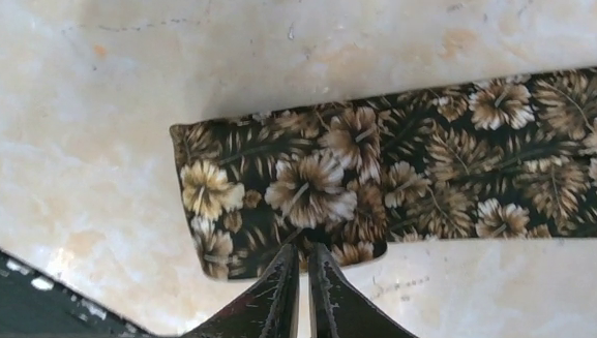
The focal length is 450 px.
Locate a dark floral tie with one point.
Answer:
(456, 162)

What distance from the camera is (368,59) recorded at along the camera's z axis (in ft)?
0.654

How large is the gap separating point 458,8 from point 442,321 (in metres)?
0.149

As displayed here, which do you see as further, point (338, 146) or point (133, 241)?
point (133, 241)

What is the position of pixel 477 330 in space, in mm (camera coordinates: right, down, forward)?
(91, 82, 218)

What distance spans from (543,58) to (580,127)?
33 millimetres

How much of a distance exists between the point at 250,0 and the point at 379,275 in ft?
0.469

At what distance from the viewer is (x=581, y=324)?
20.9cm

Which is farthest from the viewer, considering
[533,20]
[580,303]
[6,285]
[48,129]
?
[6,285]

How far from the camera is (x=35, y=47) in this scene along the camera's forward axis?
0.223m

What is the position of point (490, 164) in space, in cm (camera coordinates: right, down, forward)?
(8.3, -0.2, 19.0)

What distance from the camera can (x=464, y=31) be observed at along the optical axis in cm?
19.1

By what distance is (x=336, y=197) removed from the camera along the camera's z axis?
160 mm

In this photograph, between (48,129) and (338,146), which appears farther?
(48,129)

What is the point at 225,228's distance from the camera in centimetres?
17.0

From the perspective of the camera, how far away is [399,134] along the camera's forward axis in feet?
0.641

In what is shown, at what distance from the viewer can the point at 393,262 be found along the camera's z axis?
218 mm

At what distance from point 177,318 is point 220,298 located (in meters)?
0.029
